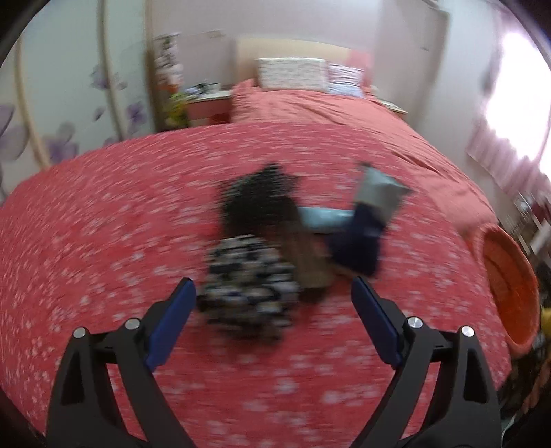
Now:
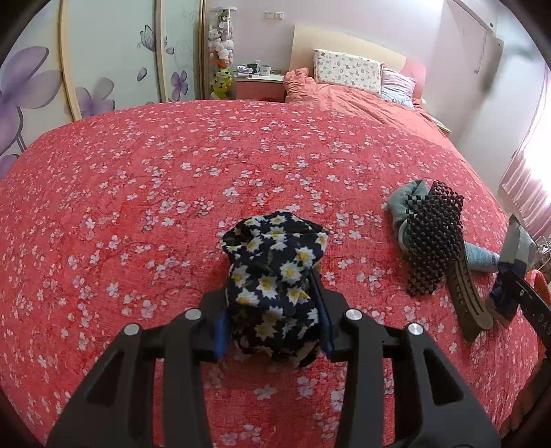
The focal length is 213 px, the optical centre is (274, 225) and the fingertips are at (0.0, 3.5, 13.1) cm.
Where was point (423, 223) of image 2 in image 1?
[239, 199]
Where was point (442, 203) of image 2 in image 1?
[259, 179]
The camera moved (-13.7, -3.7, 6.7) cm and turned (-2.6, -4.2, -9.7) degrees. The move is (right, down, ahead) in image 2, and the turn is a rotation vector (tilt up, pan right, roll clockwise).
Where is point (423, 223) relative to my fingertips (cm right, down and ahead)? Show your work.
In image 1: (239, 199)
Lens distortion: too large to triangulate
Depth ≈ 13.8 cm
Right of the camera ≈ 11.9 cm
Down from the camera ≈ -0.2 cm
From the fingertips = (right, down, depth) − fingertips = (11.9, -0.2, 13.8) − (0.0, 3.5, 13.1) = (11.9, -3.7, 0.7) cm
Between the fingers? no
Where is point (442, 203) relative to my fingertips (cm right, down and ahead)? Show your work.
In image 1: (259, 179)
Lens distortion: too large to triangulate
Depth ≈ 14.3 cm
Right of the camera ≈ 14.8 cm
Down from the camera ≈ -2.0 cm
From the fingertips = (right, down, depth) − fingertips = (14.8, -2.0, 14.3) − (0.0, 3.5, 13.1) = (14.8, -5.5, 1.2) cm
Between the fingers? no
